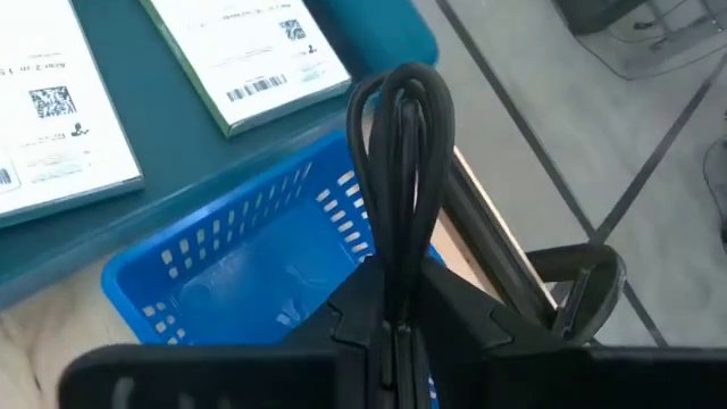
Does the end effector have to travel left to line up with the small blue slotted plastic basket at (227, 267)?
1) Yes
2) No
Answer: 1)
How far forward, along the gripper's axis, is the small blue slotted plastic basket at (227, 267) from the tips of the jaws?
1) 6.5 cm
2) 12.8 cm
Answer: 1)
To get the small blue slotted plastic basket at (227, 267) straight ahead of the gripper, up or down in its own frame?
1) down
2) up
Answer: 1)
